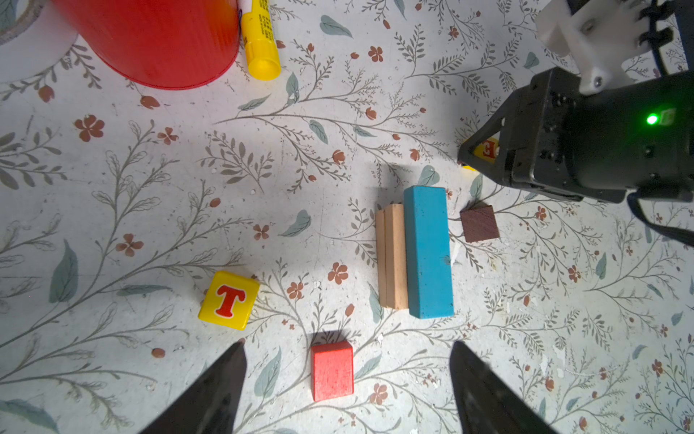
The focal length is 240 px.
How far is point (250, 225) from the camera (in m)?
0.187
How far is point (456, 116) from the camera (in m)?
0.261
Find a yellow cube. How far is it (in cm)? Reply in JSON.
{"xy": [232, 293], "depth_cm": 16.0}
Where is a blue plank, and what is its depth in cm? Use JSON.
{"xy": [430, 281], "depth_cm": 17.5}
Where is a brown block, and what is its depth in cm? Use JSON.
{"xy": [478, 219], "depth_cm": 23.6}
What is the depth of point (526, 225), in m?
0.268
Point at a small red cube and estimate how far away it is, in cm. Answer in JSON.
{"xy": [331, 356], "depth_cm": 17.7}
